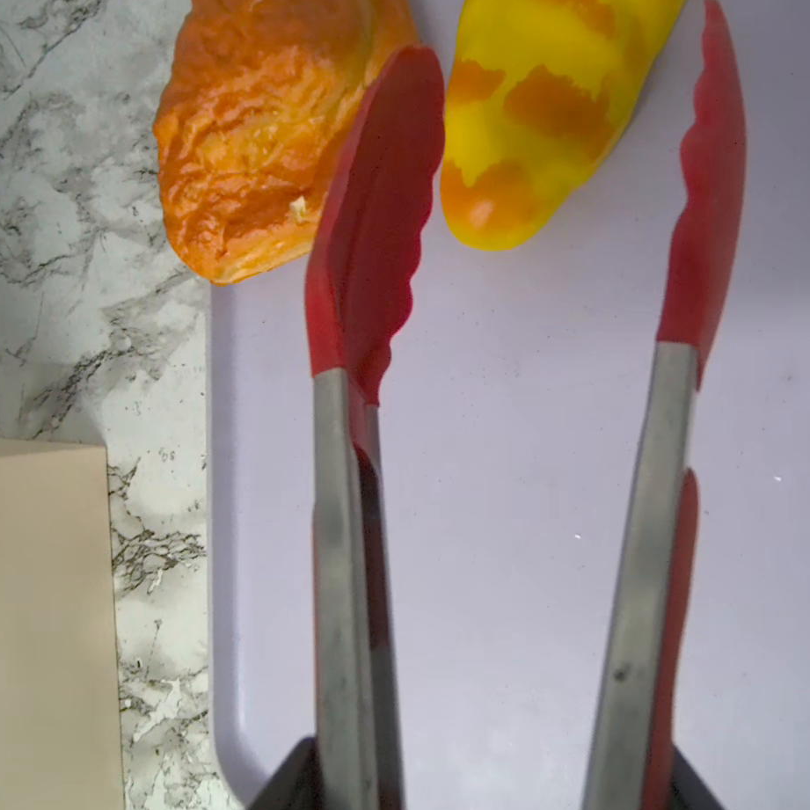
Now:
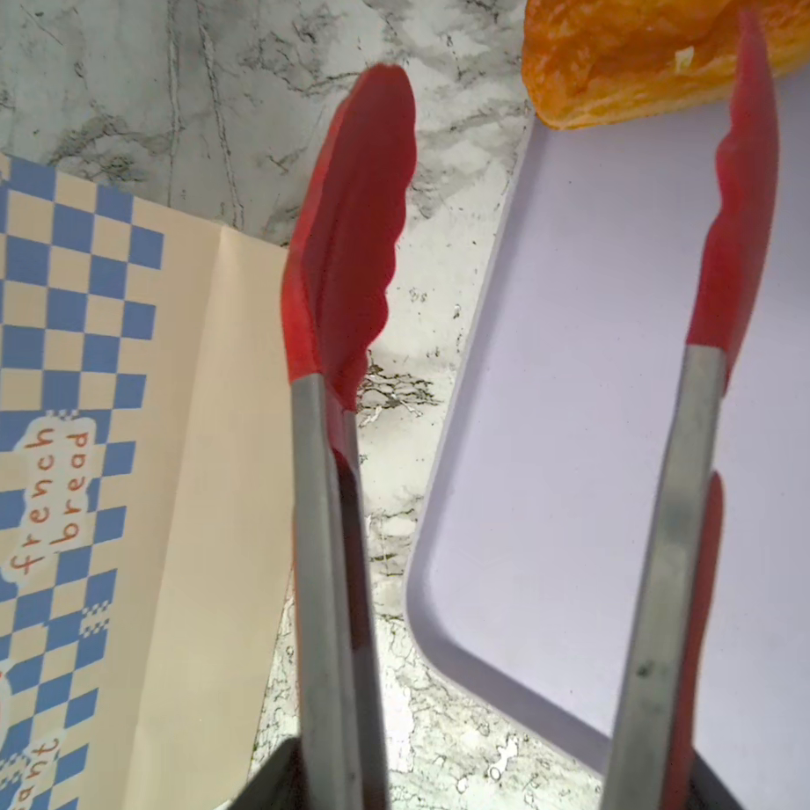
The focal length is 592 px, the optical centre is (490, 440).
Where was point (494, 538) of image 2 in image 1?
[285, 677]
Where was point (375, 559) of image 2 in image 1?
[193, 720]
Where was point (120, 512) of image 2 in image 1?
out of view
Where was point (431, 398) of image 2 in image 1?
[202, 550]
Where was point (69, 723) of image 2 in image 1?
out of view
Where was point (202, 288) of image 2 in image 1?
out of view
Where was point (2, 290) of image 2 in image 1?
out of view
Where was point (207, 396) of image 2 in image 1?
out of view
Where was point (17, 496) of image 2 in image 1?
out of view
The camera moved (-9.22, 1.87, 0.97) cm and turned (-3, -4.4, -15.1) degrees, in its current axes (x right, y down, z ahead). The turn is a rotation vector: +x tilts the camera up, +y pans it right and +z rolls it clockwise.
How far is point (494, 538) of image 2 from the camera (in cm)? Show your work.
Same point in image 1: (285, 677)
Lens distortion: small, but non-square pixels can throw off triangulation
Estimated depth ≈ 26.2 cm
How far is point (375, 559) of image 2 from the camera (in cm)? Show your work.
Same point in image 1: (193, 720)
Lens distortion: small, but non-square pixels can throw off triangulation
Estimated depth ≈ 29.3 cm
